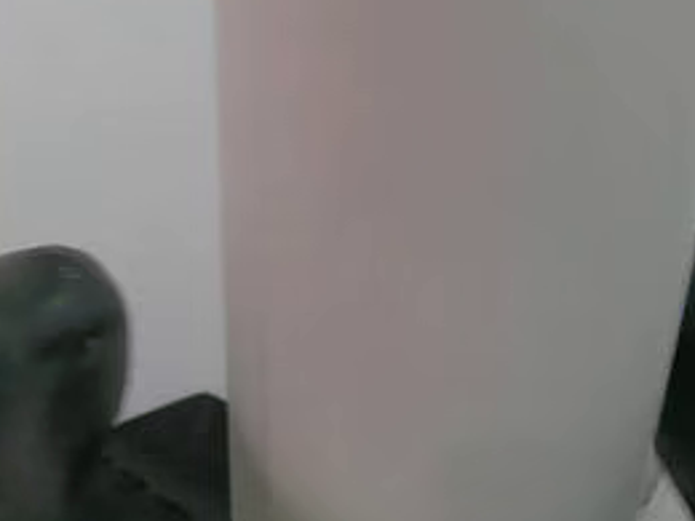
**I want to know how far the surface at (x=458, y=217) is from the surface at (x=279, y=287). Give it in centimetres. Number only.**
1.4

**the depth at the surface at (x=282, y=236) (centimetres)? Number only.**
7.2

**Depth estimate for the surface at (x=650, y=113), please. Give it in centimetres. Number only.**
6.6

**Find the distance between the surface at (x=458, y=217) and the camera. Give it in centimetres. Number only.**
6.7

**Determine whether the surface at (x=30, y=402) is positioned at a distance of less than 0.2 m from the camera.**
yes

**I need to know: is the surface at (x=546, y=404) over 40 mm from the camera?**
yes

